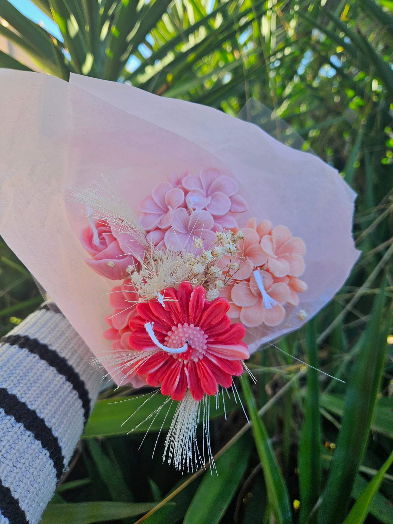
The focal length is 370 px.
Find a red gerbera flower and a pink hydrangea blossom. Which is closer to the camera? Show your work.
Red gerbera flower: at (199, 338), depth ≈ 20.2 cm
Pink hydrangea blossom: at (214, 193), depth ≈ 23.8 cm
Compare the depths: 20.2 < 23.8
Answer: red gerbera flower
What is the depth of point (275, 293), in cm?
23.1
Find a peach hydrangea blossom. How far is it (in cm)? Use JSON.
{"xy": [256, 301], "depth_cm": 23.1}
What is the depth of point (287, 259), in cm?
23.7
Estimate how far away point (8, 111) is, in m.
0.226
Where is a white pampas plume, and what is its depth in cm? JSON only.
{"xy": [110, 210], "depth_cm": 22.7}
